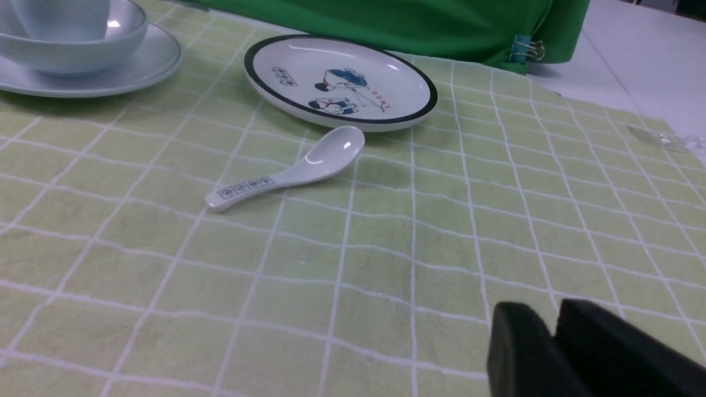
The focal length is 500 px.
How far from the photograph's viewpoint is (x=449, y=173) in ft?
1.467

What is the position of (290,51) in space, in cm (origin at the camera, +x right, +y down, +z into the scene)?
(-7.9, -17.1, 54.8)

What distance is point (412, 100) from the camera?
1.706 ft

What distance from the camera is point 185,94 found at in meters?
0.462

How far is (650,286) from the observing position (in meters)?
0.376

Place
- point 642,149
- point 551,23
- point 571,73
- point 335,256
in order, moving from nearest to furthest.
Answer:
1. point 335,256
2. point 642,149
3. point 551,23
4. point 571,73

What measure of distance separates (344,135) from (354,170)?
0.107ft

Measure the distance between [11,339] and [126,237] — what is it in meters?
0.085

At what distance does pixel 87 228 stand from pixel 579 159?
452 millimetres

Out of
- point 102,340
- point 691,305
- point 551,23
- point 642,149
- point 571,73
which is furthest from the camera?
point 571,73

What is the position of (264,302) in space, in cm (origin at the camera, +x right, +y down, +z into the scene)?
(-5.7, 5.5, 28.9)

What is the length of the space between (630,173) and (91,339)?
0.498m

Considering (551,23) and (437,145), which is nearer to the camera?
(437,145)

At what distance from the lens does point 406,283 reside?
1.071 feet

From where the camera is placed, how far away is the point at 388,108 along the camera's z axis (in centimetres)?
50.3

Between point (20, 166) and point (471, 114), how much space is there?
421mm

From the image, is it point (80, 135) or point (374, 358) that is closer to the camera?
point (374, 358)

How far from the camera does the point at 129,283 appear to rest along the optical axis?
28.2 centimetres

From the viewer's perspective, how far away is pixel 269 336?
272 millimetres

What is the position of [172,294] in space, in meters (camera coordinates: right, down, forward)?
(-0.107, 0.049, 0.282)

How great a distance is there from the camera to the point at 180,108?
0.440 metres

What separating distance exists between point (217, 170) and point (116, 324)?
0.493ft

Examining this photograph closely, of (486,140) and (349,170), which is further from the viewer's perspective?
(486,140)
